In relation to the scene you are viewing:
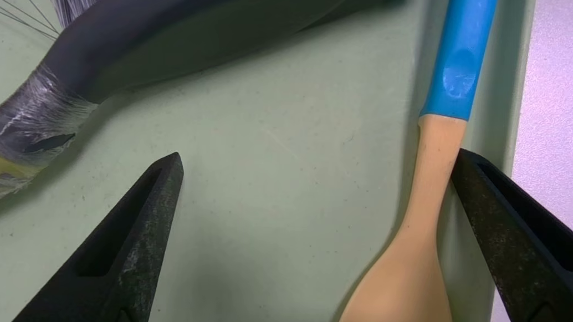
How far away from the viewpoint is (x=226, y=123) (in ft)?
0.442

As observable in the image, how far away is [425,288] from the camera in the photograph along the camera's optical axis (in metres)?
0.117

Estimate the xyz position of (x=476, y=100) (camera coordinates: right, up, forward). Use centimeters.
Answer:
(6.7, 2.1, 12.6)

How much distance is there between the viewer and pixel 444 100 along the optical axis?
0.380 ft

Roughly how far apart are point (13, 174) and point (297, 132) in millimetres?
100

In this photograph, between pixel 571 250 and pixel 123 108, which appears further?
pixel 123 108

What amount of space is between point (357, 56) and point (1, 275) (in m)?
0.162

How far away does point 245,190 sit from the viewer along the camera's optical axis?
13.2 cm

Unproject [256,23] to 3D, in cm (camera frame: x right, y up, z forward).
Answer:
(-1.0, 4.4, 11.6)

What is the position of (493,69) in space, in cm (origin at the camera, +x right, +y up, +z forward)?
(7.2, 3.2, 12.5)

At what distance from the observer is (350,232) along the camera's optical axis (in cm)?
12.7

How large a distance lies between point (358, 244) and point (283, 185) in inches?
1.34

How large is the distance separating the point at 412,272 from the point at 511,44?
8.6 centimetres

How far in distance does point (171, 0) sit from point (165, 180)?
0.166ft

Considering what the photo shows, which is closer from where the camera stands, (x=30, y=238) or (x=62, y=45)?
(x=62, y=45)

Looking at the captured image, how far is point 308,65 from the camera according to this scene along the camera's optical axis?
133 mm

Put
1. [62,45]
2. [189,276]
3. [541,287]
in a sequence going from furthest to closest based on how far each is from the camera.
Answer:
[189,276], [62,45], [541,287]

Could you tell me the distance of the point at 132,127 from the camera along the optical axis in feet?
0.453

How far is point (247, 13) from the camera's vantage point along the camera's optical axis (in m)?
0.110

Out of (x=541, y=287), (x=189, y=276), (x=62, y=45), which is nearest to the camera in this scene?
(x=541, y=287)

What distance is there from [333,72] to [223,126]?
0.045m

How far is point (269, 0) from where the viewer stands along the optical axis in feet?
0.351

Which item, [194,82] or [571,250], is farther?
[194,82]
